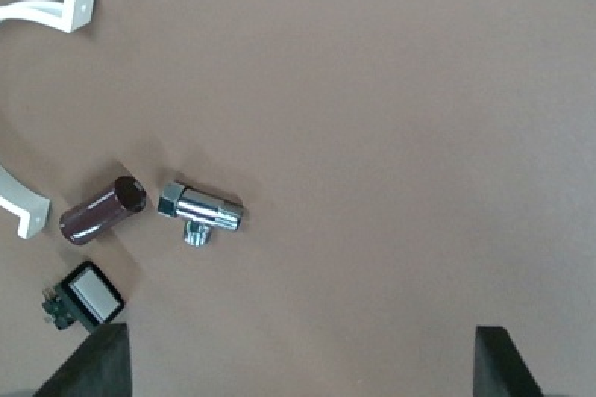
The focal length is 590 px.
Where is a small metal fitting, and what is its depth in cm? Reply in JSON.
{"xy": [203, 212], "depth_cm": 41.6}
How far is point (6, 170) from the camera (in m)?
0.456
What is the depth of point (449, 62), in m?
0.369
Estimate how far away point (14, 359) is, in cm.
52.5
